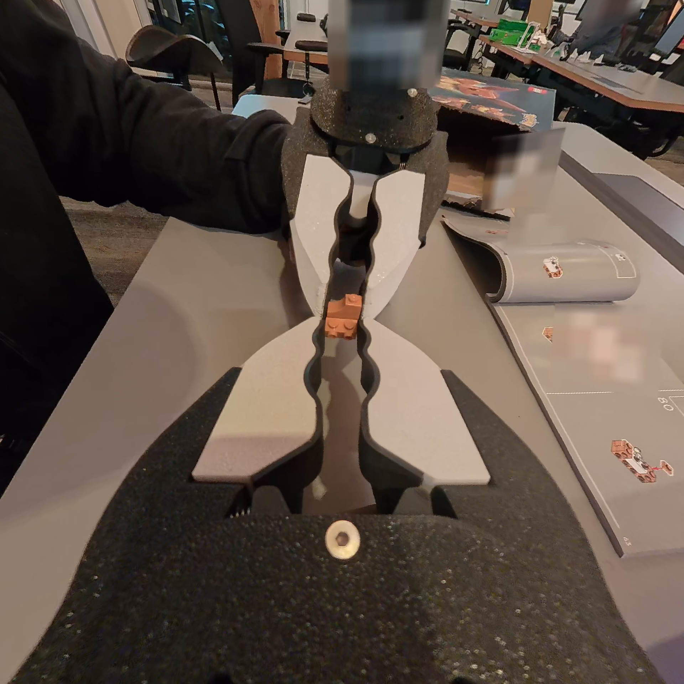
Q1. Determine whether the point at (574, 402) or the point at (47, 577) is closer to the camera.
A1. point at (47, 577)

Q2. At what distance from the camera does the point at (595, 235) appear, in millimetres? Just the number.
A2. 357

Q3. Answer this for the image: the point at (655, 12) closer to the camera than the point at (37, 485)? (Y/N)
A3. N

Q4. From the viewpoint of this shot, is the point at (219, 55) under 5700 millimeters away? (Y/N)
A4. Y

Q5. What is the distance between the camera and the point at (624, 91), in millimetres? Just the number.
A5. 1633

